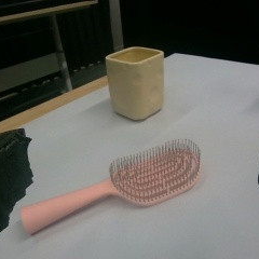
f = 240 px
How far would I have to move to get from the cup at 136,82 to the hairbrush at 147,176 in a straight line, in inches? Round it. Reply in plain English.
Approximately 6 in.
Pick the nearer of the surface at 89,58 and the cup at 136,82. Reply in plain English.
The cup at 136,82 is nearer.
What's the distance between the surface at 89,58 and the surface at 70,99, in inches? Round it. Reply in plain English.
About 82 in apart.
Pick the farther one: the hairbrush at 147,176 or the surface at 245,131. Reply in plain English.
I think the surface at 245,131.
How far does the surface at 56,62 lie from the point of view of this shot, in inches? Round it. Reply in plain English.
The camera is 75 in from the surface at 56,62.
which is deeper the surface at 155,129 or the surface at 132,220
Reply in plain English.
The surface at 155,129, by depth.
Estimate how far from the lens the surface at 70,99 is. Use inches. Round it. Reply in plain English.
Looks like 23 in.
